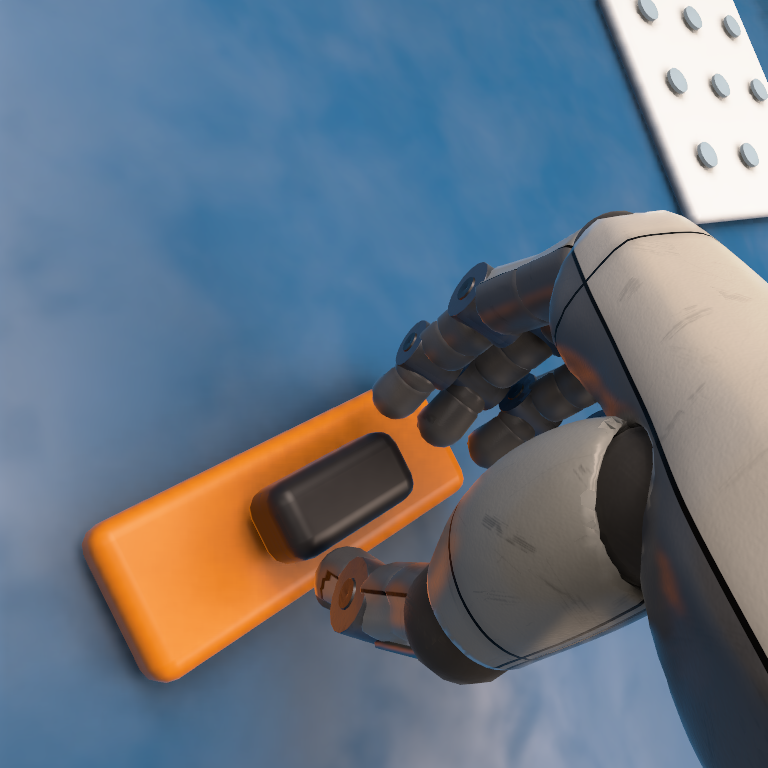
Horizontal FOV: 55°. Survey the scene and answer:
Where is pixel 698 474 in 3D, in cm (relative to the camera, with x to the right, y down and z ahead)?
(3.6, 1.0, 8.3)

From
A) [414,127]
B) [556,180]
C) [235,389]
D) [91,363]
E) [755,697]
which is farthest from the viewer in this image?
[556,180]

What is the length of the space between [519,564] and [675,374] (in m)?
0.033

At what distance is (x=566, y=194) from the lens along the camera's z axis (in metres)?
0.359

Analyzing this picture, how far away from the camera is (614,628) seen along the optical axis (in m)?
0.104

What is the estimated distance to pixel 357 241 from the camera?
27.8cm

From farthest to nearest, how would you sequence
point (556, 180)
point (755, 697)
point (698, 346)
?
1. point (556, 180)
2. point (698, 346)
3. point (755, 697)

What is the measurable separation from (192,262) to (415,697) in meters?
0.158

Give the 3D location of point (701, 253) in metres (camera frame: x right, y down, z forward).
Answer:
(0.050, -0.021, 0.115)

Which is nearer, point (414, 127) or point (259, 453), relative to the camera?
point (259, 453)

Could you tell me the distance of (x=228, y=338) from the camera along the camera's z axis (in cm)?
23.6

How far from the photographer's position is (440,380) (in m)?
0.197

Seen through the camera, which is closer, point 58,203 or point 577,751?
point 58,203

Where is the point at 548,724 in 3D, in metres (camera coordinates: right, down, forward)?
(0.059, 0.122, 0.262)

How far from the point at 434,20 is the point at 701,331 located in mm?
293

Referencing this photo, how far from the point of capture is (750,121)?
0.473 metres

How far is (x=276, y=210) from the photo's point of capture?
261 mm

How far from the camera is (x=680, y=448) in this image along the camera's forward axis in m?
0.087

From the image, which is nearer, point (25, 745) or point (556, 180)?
point (25, 745)

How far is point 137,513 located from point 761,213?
1.369 ft

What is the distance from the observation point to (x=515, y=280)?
15.9cm

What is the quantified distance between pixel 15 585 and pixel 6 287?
0.081m

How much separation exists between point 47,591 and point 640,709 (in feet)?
0.741
